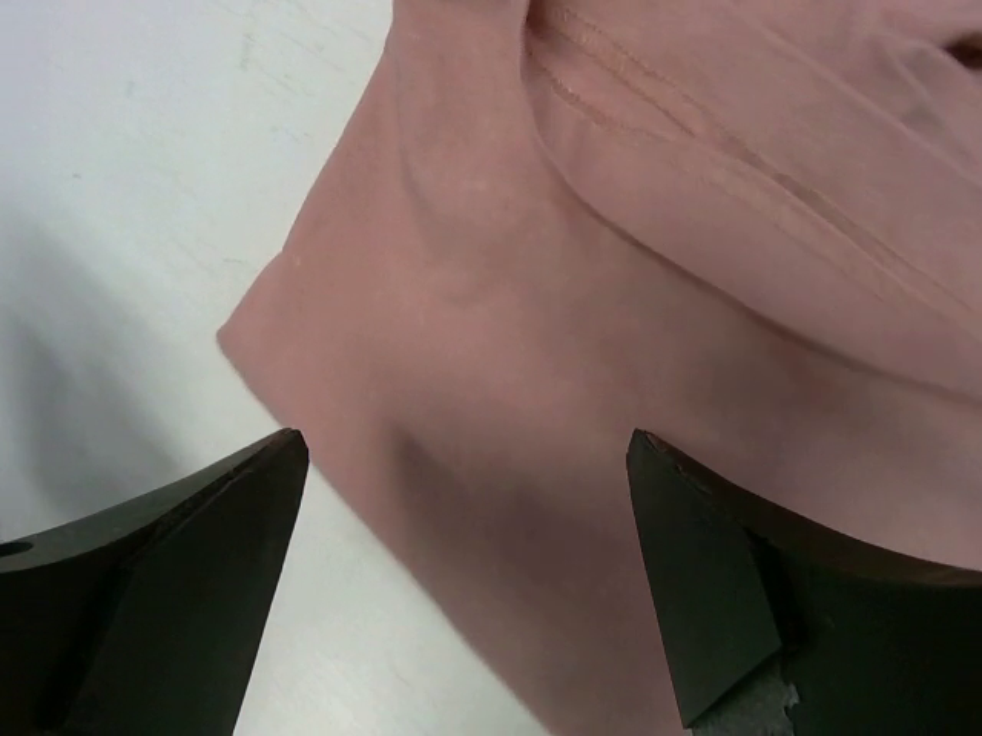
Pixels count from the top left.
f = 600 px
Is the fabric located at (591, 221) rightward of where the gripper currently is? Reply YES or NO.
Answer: YES
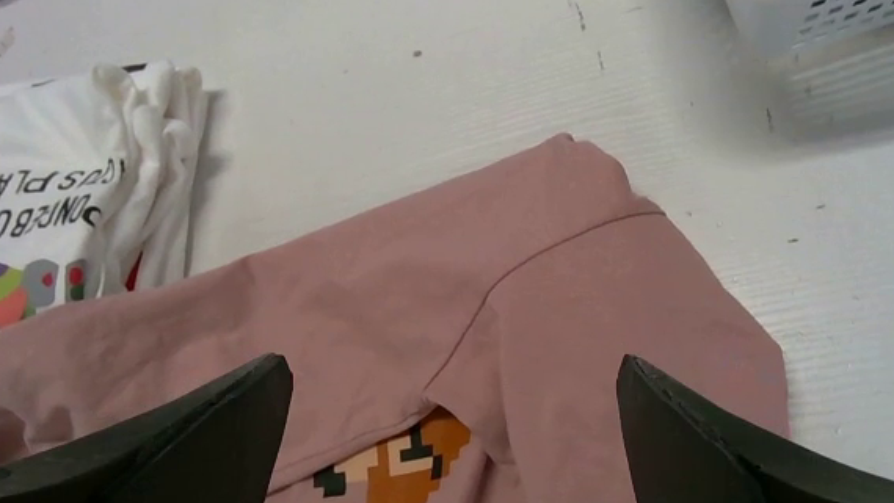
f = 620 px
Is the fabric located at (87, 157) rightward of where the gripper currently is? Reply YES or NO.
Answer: NO
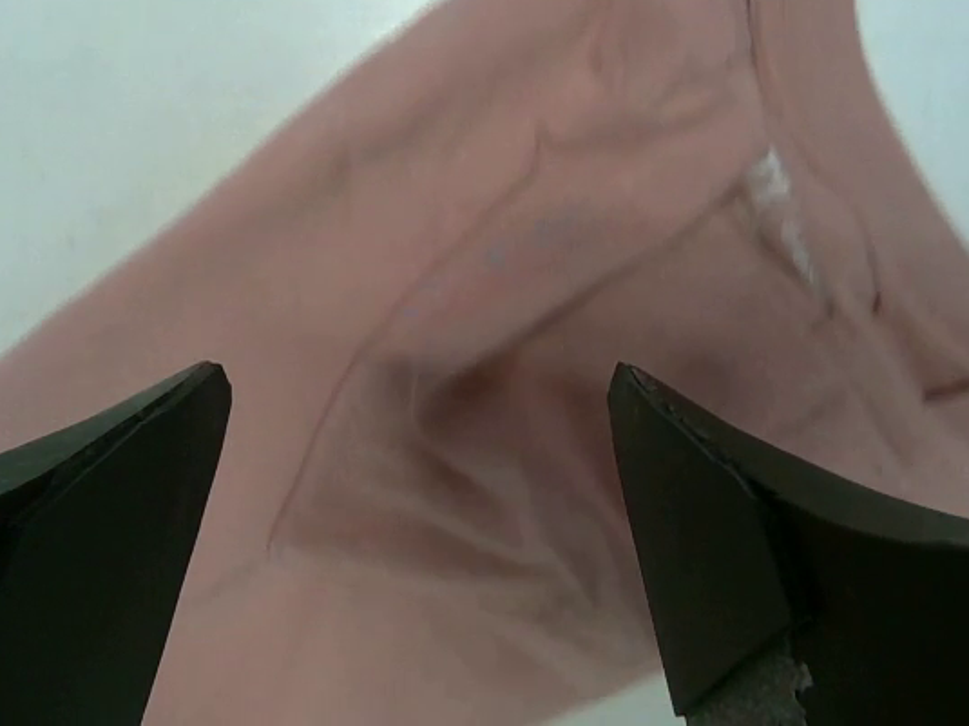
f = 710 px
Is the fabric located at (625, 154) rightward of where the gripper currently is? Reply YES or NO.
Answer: YES
